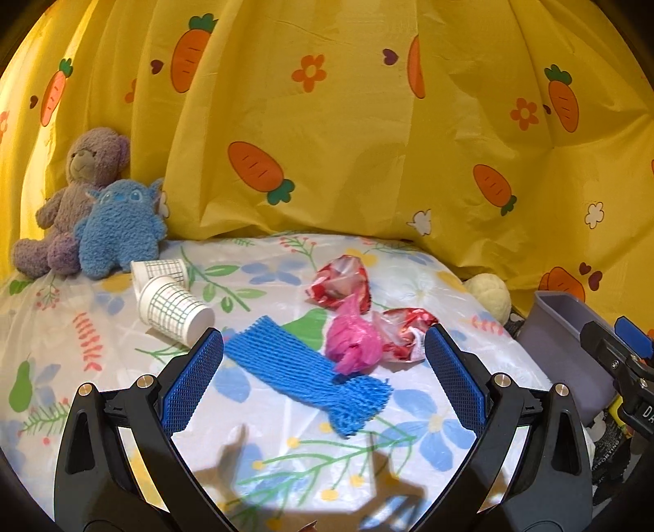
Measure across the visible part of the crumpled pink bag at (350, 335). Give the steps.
Actual size ≈ 5.7 cm
Edge pixels: (324, 350), (373, 324)
Size in pixels = √((373 - 324)² + (350 - 324)²) = 55 px
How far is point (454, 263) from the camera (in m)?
0.560
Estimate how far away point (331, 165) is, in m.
0.441
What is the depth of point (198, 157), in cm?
35.3
